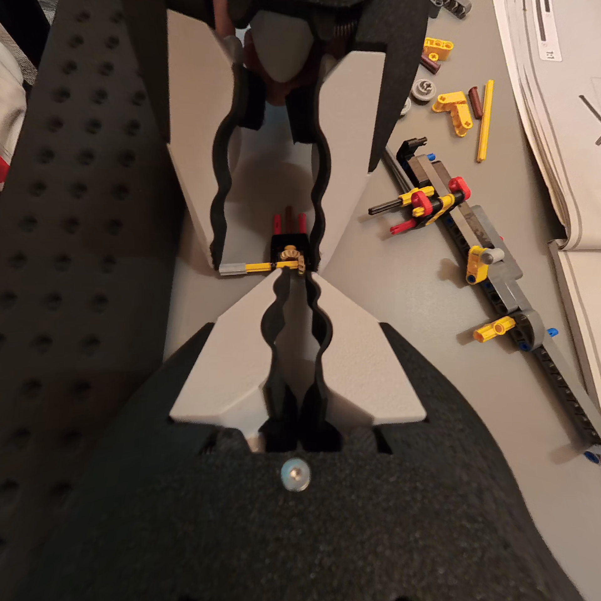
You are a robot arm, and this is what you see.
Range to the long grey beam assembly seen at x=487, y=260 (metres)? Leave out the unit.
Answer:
0.143
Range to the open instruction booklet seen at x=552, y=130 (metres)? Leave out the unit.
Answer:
0.182
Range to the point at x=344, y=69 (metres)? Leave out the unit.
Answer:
0.094
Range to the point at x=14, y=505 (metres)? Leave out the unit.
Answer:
0.112
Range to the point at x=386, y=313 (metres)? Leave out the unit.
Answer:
0.158
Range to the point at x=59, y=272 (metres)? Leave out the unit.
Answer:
0.134
